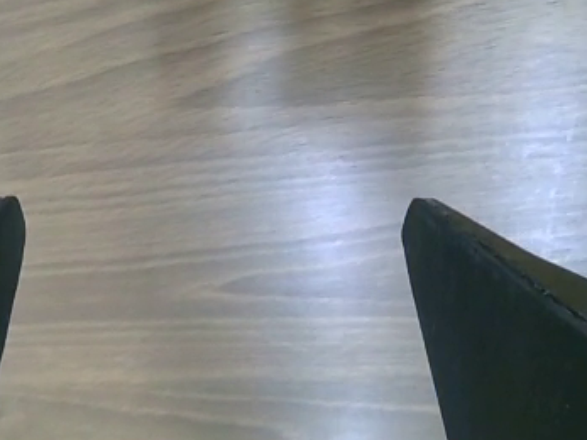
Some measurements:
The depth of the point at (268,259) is 23.1 centimetres.
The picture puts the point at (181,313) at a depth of 24.5 centimetres.
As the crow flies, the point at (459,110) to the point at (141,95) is 10.0 centimetres.
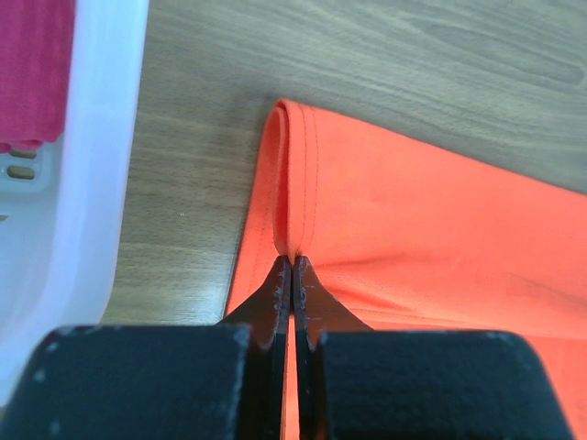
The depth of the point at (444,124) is 23.3 centimetres.
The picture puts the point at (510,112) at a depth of 24.9 centimetres.
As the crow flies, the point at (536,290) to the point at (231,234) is 20.8 centimetres.
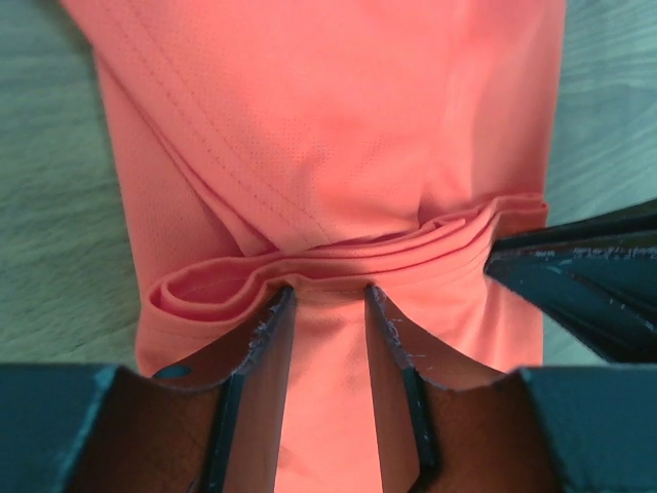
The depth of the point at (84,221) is 12.1 centimetres.
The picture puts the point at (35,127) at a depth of 11.0 centimetres.
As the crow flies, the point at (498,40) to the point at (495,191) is 6.7 centimetres.
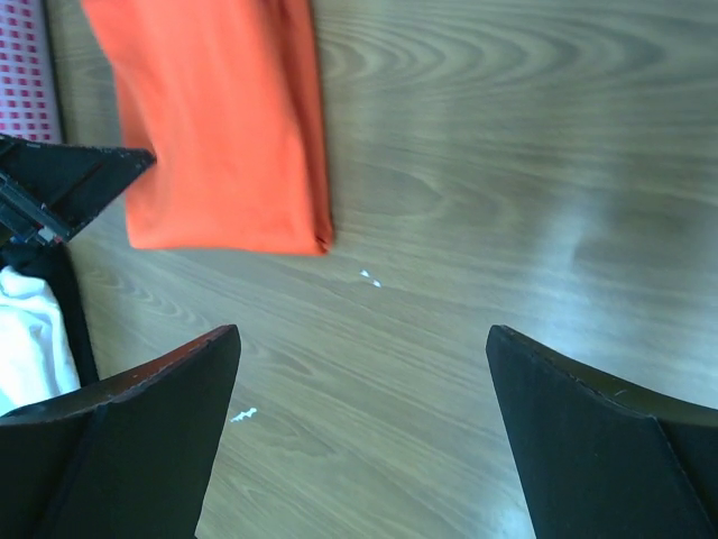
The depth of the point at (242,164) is 27.1 centimetres.
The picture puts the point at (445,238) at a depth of 20.6 centimetres.
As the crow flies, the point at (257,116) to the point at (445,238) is 13.3 centimetres.
